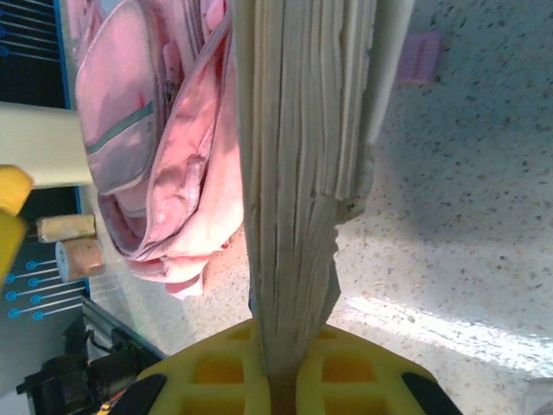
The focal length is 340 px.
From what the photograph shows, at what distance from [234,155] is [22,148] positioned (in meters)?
0.430

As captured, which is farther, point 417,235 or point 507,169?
point 417,235

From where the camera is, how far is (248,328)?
0.082 meters

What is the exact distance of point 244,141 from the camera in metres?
0.060

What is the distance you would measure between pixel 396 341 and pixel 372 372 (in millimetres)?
171

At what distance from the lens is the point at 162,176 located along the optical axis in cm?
25.4

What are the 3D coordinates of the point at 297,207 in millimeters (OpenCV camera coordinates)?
(4, -1, 63)

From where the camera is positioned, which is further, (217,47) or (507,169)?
(217,47)

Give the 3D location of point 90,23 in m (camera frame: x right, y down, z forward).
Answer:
(-0.209, -0.209, 0.373)

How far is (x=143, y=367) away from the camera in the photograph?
510 millimetres

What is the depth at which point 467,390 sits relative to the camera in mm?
188

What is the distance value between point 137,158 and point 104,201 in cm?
11.6

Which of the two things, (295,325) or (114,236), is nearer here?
(295,325)

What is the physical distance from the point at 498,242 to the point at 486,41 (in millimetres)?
100

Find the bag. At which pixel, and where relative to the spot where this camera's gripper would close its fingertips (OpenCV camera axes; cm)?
(174,164), offset (-7.9, -6.9, 16.0)

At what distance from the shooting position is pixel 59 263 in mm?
619

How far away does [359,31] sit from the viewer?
2.22 inches

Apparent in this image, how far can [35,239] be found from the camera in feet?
1.884
